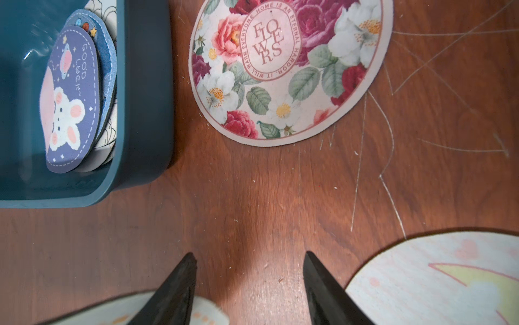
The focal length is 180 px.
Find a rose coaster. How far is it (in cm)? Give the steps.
Location: (280, 64)
Edge pixels: (189, 73), (376, 73)
Size in pixels = 376 − 189 = 187 px
Physical size ≈ 17.0 cm
Depth = focal length × physical size / size in pixels = 180 × 17.0 / 187 = 16.4 cm
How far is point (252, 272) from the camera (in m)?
0.166
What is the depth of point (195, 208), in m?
0.190
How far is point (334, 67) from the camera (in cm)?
14.3
